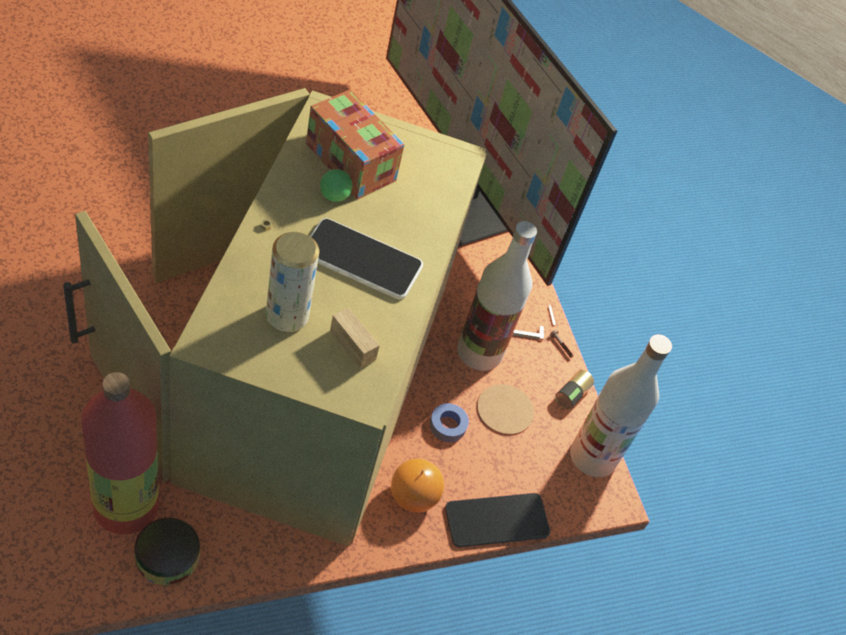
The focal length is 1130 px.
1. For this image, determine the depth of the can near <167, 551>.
5ft.
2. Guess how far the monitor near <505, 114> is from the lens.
It's roughly 6ft from the lens.
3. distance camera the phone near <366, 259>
Approximately 5ft.
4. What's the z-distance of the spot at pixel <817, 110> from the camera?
Close to 11ft.
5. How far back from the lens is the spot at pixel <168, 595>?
Looks like 5ft.
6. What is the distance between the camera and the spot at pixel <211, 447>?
Its depth is about 5ft.
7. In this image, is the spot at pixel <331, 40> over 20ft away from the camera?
No
